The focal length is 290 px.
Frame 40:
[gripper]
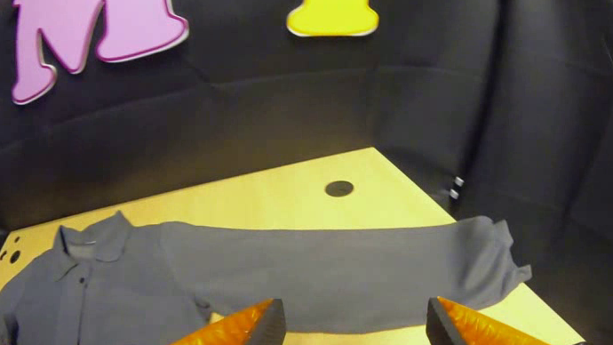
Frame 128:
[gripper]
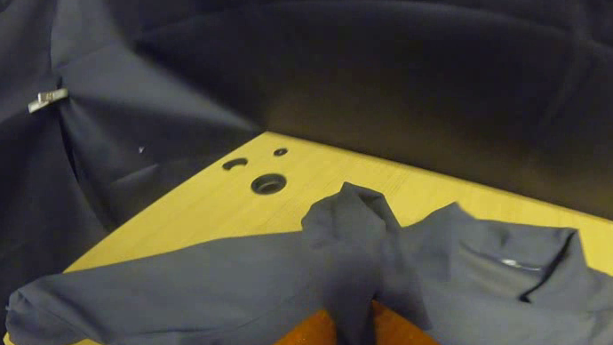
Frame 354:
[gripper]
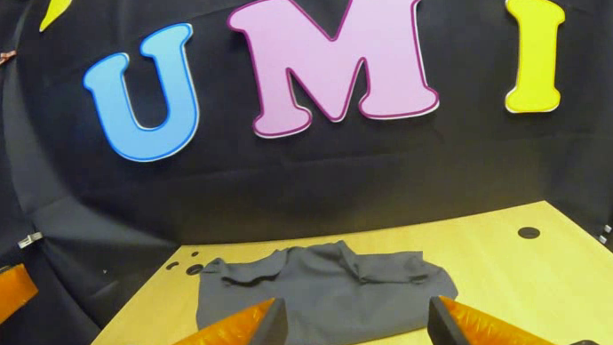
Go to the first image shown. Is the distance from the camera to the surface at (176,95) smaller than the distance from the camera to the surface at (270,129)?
Yes.
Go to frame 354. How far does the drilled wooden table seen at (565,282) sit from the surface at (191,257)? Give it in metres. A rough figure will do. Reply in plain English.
The 3D distance between the surface at (191,257) and the drilled wooden table seen at (565,282) comes to 0.89 m.
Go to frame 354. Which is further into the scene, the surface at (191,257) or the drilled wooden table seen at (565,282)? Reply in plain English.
When the surface at (191,257) and the drilled wooden table seen at (565,282) are compared by camera distance, the farther is the surface at (191,257).
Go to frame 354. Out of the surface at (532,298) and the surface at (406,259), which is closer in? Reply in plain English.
Of the surface at (532,298) and the surface at (406,259), the one in front from the camera's view is the surface at (532,298).
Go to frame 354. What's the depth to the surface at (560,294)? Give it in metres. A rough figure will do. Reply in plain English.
The surface at (560,294) has a depth from the camera of 0.29 m.
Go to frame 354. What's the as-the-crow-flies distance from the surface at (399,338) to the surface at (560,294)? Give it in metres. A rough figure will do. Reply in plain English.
The surface at (560,294) lies at a distance from the surface at (399,338) of about 0.29 m.
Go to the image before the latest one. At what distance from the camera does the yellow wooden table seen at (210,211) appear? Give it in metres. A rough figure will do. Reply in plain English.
The depth of the yellow wooden table seen at (210,211) is 0.38 m.
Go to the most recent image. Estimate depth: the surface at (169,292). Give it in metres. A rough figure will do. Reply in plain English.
The surface at (169,292) lies at roughly 0.57 m from the camera.
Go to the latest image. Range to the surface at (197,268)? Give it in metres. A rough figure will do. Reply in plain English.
The estimated depth of the surface at (197,268) from the camera is 0.67 m.
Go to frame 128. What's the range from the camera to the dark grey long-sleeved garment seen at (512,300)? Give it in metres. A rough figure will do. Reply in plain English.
The distance from the camera to the dark grey long-sleeved garment seen at (512,300) is 0.18 m.
